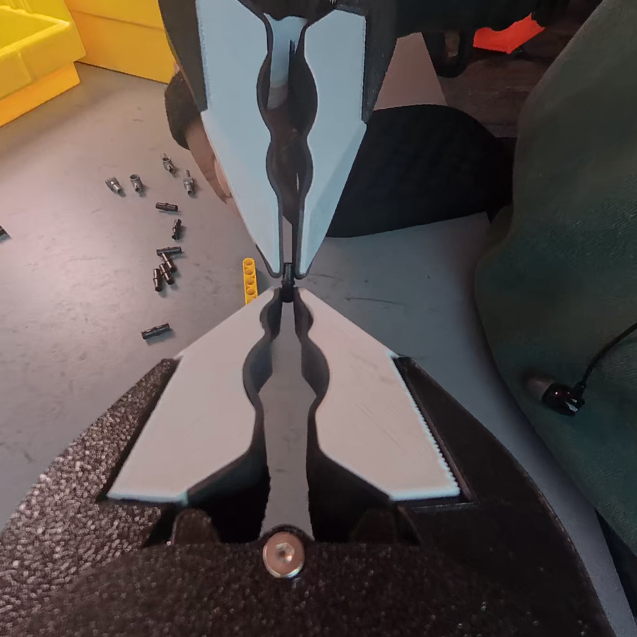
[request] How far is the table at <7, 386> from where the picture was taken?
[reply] The photo places the table at <7, 386> at a depth of 18.1 centimeters.
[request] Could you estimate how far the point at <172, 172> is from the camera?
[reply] Seen from the camera, the point at <172, 172> lies at a depth of 28.9 centimeters.
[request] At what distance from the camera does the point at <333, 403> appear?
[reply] The depth of the point at <333, 403> is 8.3 centimeters.
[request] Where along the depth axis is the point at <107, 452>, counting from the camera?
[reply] The point at <107, 452> sits 6.7 centimeters from the camera.
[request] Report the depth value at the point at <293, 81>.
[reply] Seen from the camera, the point at <293, 81> lies at a depth of 15.0 centimeters.
